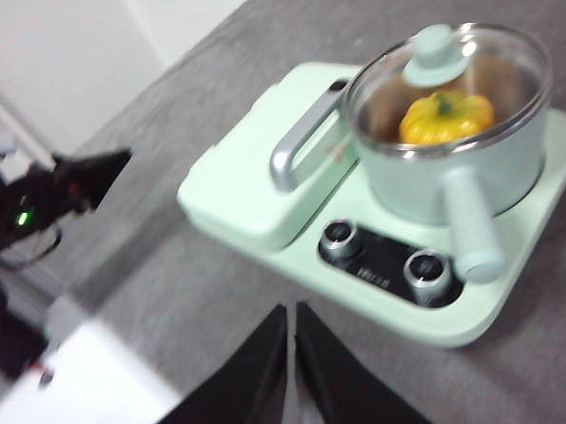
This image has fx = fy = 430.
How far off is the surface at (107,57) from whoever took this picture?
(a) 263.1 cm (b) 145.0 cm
(b) 145.0 cm
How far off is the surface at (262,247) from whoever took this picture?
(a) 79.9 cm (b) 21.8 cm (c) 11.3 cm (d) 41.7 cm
(d) 41.7 cm
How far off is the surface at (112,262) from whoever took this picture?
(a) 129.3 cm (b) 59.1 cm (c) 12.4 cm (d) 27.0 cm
(b) 59.1 cm
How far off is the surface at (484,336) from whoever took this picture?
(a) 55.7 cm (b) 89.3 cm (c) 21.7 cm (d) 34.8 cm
(d) 34.8 cm
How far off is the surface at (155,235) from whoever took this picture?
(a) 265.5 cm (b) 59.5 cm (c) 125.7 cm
(b) 59.5 cm
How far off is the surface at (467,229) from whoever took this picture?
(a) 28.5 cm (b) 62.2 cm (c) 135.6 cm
(a) 28.5 cm
